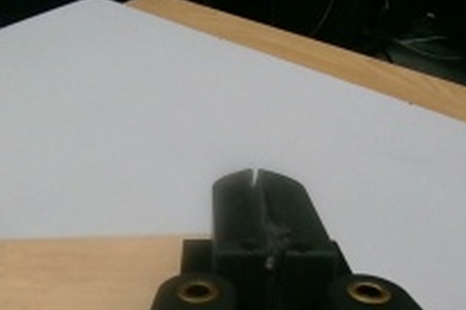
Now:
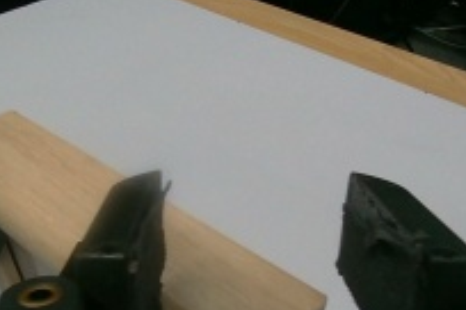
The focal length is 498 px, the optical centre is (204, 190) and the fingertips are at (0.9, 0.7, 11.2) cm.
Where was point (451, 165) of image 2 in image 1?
[439, 176]
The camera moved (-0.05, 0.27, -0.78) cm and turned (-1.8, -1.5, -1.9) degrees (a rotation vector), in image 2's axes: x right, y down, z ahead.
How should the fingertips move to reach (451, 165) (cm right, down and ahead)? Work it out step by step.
Match in image 1: (439, 176)
Lens distortion: small
Without the rotation = (439, 176) rotated by (1.8, 1.5, 1.9) degrees = (456, 168)
Disparity in x = 456 − 451 = 5 px, too small to triangulate
Depth by eye ≈ 32.9 cm
Right of the camera = (x − centre x) × depth / focal length = (451 − 204) × 32.9 / 498 = 16.3 cm
Down from the camera = (y − centre y) × depth / focal length = (165 − 190) × 32.9 / 498 = -1.7 cm
From the fingertips = (right, down, depth) − fingertips = (16.3, -1.7, 32.9) − (0.9, 0.7, 11.2) = (15.4, -2.4, 21.7) cm
Would closing now pinch that exact spot? no
